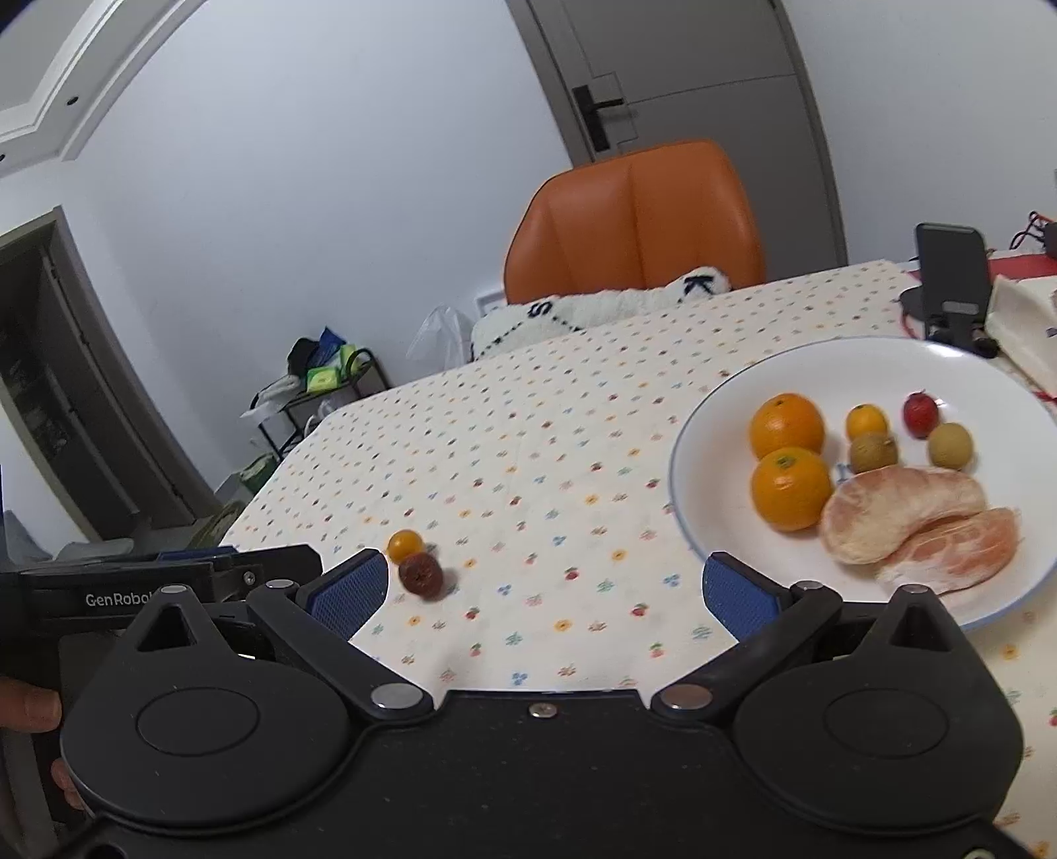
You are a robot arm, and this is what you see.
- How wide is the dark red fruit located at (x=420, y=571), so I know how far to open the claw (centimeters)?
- That'd be about 3 cm.
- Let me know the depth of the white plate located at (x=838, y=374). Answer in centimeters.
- Looks like 25 cm.
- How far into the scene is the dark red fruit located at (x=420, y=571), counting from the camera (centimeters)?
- It's about 26 cm away.
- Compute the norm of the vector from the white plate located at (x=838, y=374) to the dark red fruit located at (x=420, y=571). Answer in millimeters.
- It comes to 266 mm.
